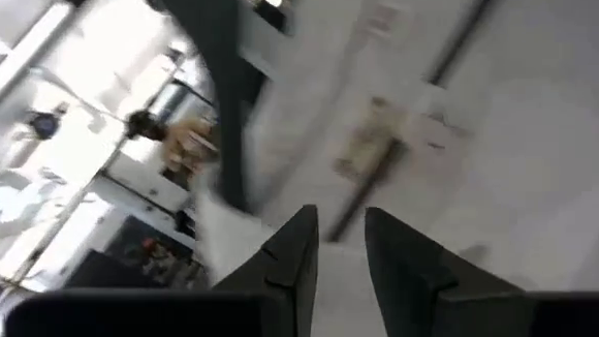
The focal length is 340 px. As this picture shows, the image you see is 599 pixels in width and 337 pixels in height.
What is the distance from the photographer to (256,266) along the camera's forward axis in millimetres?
68

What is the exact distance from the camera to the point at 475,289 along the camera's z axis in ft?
0.188

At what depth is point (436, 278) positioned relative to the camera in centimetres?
6.3

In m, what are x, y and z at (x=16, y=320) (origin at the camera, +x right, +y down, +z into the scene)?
(-0.030, 0.016, 0.036)

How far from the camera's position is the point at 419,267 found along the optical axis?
0.069 meters

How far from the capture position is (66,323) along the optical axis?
3.6 cm

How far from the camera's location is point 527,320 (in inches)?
1.53

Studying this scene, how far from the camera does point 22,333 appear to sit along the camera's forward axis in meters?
0.037

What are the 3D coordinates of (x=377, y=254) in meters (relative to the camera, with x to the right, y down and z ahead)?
(0.023, 0.026, 0.099)

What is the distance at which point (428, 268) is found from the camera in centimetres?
6.7

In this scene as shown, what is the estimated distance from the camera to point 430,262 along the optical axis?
6.9cm

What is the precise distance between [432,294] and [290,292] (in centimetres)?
2.7

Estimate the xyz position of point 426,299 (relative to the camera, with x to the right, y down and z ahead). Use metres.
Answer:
(0.025, 0.026, 0.065)

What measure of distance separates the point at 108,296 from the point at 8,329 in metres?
0.011
